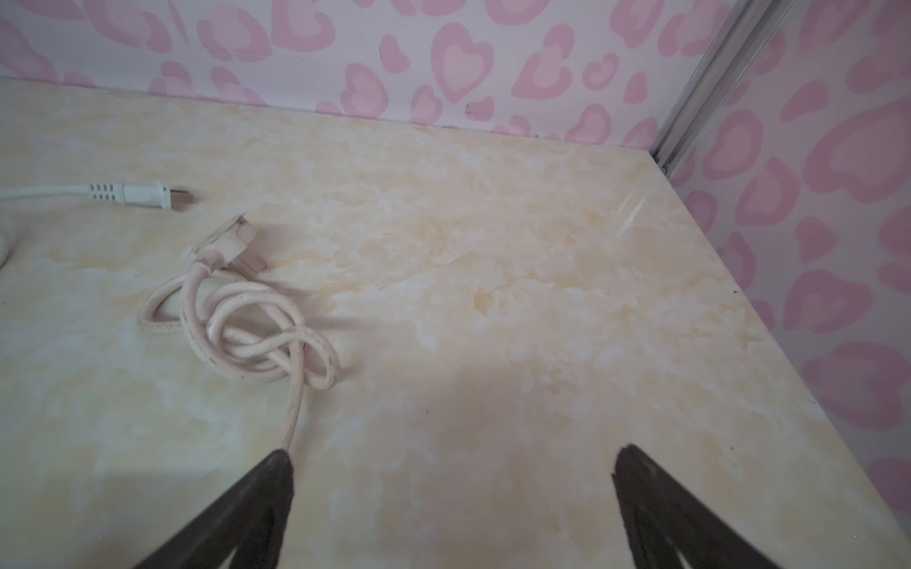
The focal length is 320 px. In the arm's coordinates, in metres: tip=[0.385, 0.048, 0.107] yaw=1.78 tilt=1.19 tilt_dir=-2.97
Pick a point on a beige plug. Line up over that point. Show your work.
Beige plug: pixel (231, 247)
Going straight down, the gripper lands at: (430, 516)
Offset right in the picture ≈ -0.135 m
Offset up in the picture ≈ 0.129 m
Picture right, in the arm's axes = (cos(yaw), sin(yaw)) = (cos(1.78), sin(1.78)) = (-0.208, 0.978)
Picture up, in the arm's axes = (-sin(yaw), cos(yaw)) = (-0.978, -0.208)
Move = offset right · picture right + offset up · picture up = -0.135 · (-0.208, 0.978) + 0.129 · (-0.978, -0.208) = (-0.098, -0.159) m
Goal = tip + move = (0.385, 0.048) + (-0.098, -0.159) = (0.287, -0.111) m
Length of the move = √((-0.098)² + (-0.159)²) = 0.187 m
Lined up already (within 0.02 m)? 0.187 ≥ 0.02, so no
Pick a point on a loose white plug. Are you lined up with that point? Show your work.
Loose white plug: pixel (147, 195)
Going straight down, the gripper lands at: (430, 516)
Offset right in the picture ≈ -0.224 m
Offset up in the picture ≈ 0.186 m
Picture right, in the arm's axes = (cos(yaw), sin(yaw)) = (cos(1.78), sin(1.78)) = (-0.208, 0.978)
Picture up, in the arm's axes = (-sin(yaw), cos(yaw)) = (-0.978, -0.208)
Move = offset right · picture right + offset up · picture up = -0.224 · (-0.208, 0.978) + 0.186 · (-0.978, -0.208) = (-0.135, -0.258) m
Goal = tip + move = (0.385, 0.048) + (-0.135, -0.258) = (0.250, -0.210) m
Length of the move = √((-0.135)² + (-0.258)²) = 0.291 m
Lined up (within 0.02 m)? 0.291 ≥ 0.02, so no
